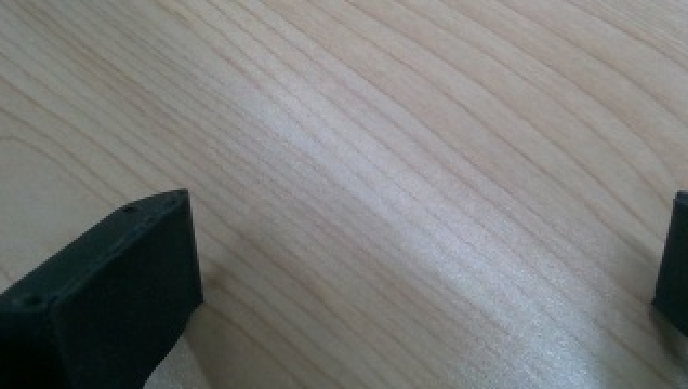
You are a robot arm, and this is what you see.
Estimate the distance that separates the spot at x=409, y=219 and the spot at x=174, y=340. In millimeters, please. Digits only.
52

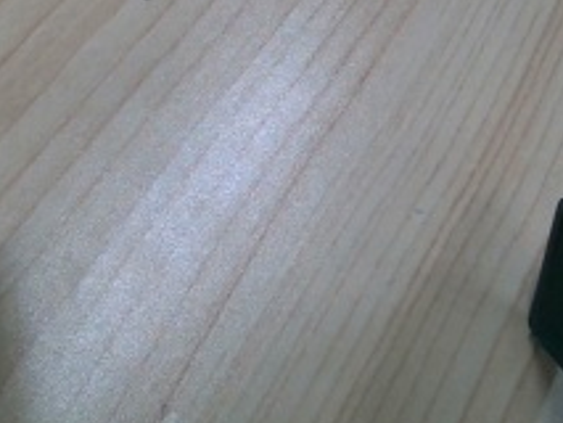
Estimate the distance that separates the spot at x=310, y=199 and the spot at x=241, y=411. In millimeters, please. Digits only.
40

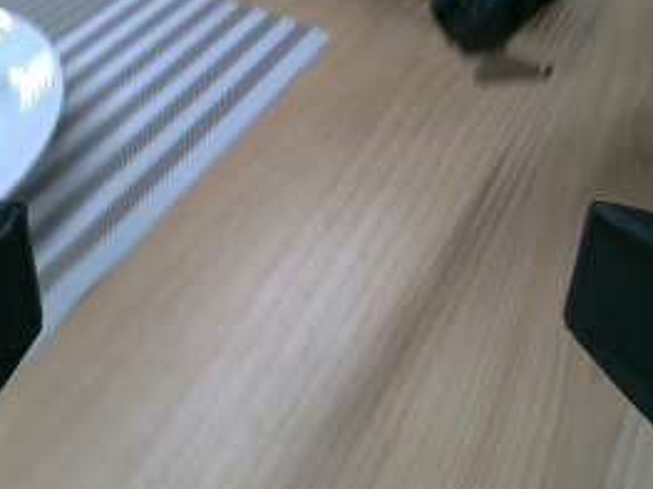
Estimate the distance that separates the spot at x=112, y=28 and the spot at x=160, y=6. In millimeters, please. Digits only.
38

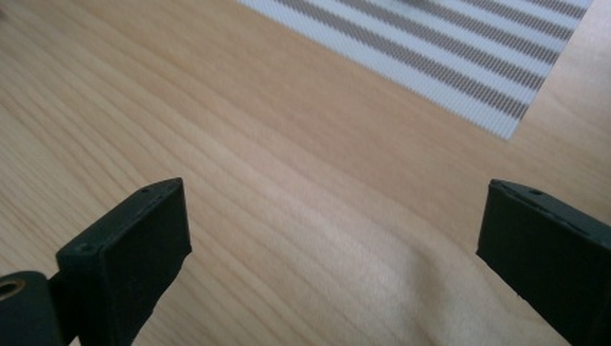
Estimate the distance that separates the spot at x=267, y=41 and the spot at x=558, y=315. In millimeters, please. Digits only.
175

